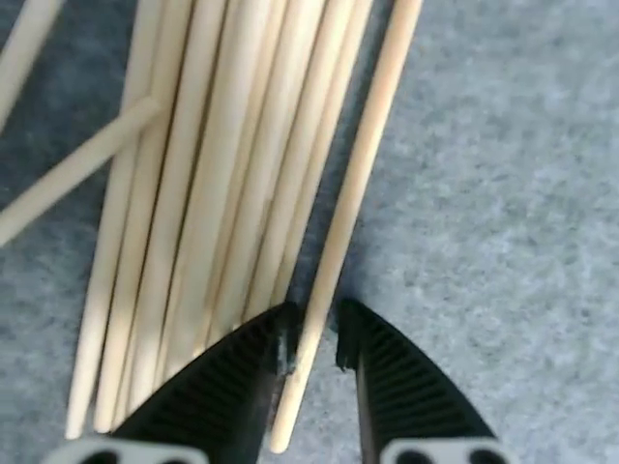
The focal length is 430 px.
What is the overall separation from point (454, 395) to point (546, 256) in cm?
5.2

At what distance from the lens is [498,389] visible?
133mm

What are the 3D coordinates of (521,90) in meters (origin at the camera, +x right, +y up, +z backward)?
(0.048, 0.034, -0.105)

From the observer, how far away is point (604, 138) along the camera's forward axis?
0.109 m

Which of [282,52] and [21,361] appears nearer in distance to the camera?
[282,52]

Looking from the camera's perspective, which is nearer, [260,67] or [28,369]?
[260,67]

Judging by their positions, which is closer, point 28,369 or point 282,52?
point 282,52

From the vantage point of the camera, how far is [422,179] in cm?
11.2

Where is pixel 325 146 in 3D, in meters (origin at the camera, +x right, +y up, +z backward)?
(0.001, 0.022, -0.109)

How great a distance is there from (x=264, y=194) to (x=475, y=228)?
0.185ft

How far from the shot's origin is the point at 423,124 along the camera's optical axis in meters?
0.107

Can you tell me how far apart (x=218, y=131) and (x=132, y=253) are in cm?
4.2

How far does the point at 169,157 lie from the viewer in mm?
109

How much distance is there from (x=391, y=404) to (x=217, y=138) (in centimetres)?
7.1

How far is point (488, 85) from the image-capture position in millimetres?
104

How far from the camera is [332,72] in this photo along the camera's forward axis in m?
0.104

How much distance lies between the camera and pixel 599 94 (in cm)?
10.5

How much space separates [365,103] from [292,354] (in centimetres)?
7.0

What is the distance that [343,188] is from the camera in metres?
0.112

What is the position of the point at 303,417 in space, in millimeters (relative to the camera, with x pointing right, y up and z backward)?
(-6, -57, -136)

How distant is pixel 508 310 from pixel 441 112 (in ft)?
0.195
